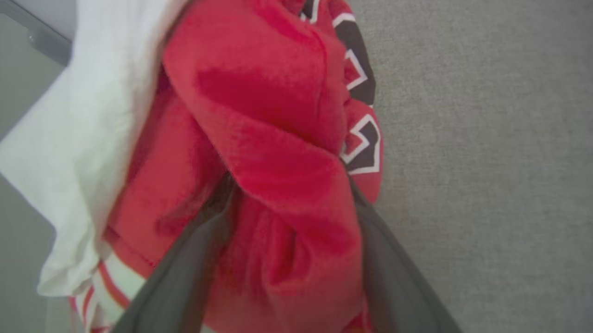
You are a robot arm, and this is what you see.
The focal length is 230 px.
Q1. I'd like the distance from the camera to the surface at x=362, y=21.
a) 14.5 centimetres b) 7.9 centimetres c) 26.3 centimetres d) 47.8 centimetres
A1. a

Q2. Is the surface at x=524, y=267 or the surface at x=475, y=25 the nearer one?
a) the surface at x=475, y=25 b) the surface at x=524, y=267
A2. b

Q3. what's the gap in depth from the surface at x=512, y=270 to the surface at x=445, y=87
a) 2.9 centimetres b) 1.5 centimetres
A3. a

Q4. How much distance lies between the surface at x=475, y=25 and the surface at x=385, y=132, point to point?
a) 41.2 centimetres b) 19.6 centimetres c) 9.3 centimetres
A4. c

